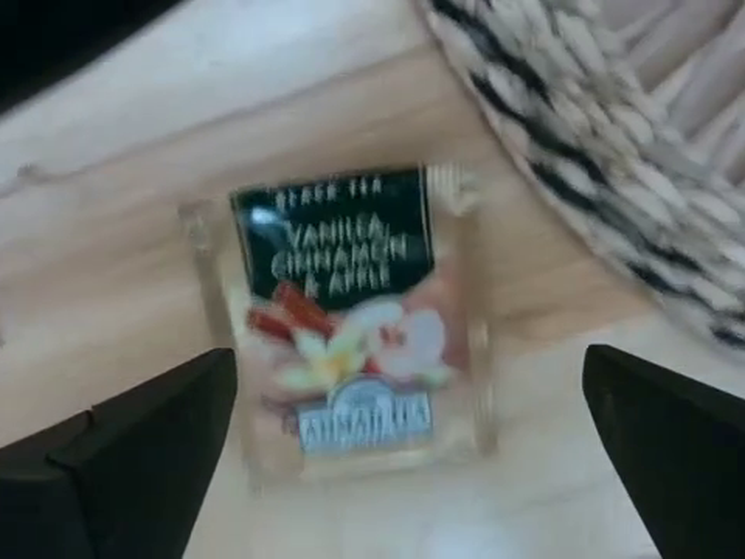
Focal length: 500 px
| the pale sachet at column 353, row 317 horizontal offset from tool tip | 1.4 centimetres left. |
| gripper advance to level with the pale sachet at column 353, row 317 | 1.8 centimetres. |
